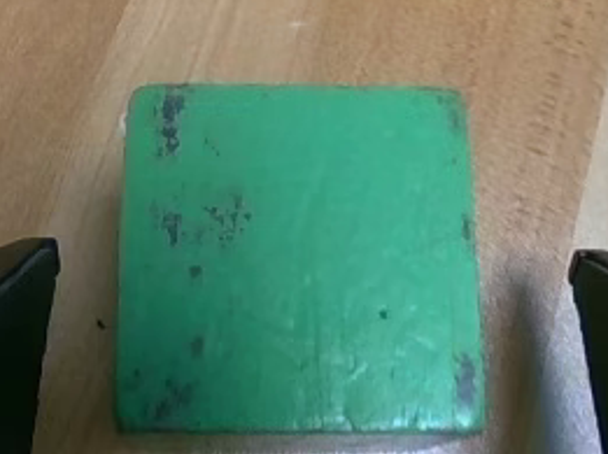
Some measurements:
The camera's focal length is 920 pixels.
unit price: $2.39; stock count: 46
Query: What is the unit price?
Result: The unit price is $2.39.
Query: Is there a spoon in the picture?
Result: No, there is no spoon in view.
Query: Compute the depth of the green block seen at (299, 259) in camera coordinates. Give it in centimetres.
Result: 9.9cm
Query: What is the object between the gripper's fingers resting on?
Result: A wooden surface.
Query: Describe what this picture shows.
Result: A green block with dark scuff marks sits on a wooden surface, with a dark gripper finger at each side of the view.
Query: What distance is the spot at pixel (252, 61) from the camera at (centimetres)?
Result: 15.0cm
